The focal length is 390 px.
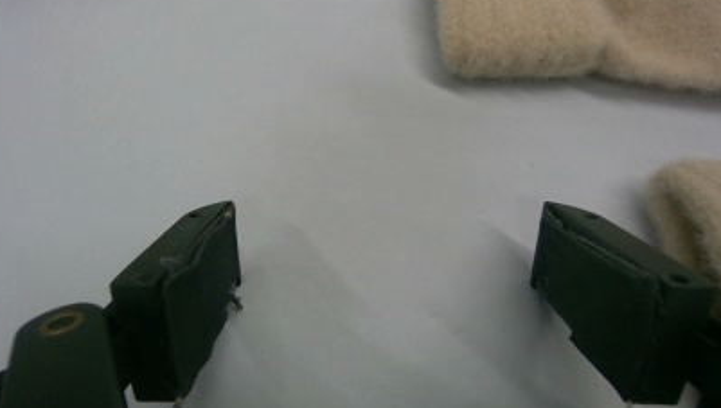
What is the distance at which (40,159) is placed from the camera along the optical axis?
0.121 m

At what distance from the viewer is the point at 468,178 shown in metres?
0.119

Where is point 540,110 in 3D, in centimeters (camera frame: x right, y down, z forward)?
(6.1, -3.2, 13.3)

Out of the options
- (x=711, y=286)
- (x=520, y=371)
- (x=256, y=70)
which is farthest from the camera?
(x=256, y=70)

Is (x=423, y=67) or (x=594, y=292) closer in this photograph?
(x=594, y=292)

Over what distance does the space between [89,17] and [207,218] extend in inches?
5.26

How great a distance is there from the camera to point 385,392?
0.091 metres

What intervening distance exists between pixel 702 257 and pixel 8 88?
217 millimetres

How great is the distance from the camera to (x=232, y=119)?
12.9cm

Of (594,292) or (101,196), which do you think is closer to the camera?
(594,292)

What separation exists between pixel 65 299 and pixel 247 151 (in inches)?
2.47

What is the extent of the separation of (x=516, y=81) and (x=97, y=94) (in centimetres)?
14.7

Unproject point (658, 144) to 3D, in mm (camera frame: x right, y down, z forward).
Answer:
(96, -19, 127)

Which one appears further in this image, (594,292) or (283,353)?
(283,353)

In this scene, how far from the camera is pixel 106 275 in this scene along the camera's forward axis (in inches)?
4.07

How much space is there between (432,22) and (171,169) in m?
0.112

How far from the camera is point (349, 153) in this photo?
4.85 inches

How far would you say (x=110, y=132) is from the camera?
0.126 m

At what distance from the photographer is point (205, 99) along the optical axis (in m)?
0.133

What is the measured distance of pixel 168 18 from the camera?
6.04 inches

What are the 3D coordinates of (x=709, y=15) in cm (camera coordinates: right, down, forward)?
(11.2, -6.1, 12.7)

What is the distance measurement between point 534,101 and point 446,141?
3.7 cm

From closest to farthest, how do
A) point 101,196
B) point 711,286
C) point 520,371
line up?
point 711,286, point 520,371, point 101,196
